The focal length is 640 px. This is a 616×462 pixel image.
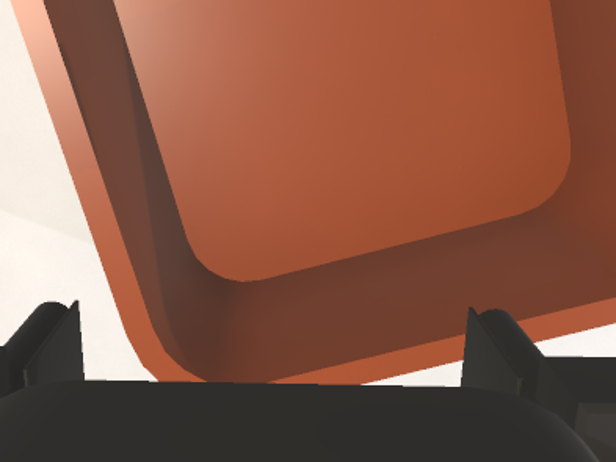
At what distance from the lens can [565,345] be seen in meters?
0.285

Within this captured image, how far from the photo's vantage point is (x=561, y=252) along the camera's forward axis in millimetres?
219

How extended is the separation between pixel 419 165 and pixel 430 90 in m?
0.029

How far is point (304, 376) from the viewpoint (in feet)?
0.598

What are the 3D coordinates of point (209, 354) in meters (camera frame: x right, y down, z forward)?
(-0.030, 0.038, 0.196)

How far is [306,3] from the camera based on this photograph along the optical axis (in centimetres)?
23.7

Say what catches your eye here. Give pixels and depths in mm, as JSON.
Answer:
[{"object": "bin", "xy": [380, 85], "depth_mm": 247}]

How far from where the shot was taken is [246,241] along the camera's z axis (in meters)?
0.260

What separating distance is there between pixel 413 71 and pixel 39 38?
14.2 cm

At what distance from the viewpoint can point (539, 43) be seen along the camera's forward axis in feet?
0.810

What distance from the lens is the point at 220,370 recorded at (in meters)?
0.189

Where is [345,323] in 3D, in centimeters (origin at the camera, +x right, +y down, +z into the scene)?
(1.2, 3.0, 20.7)

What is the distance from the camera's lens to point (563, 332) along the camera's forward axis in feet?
0.604
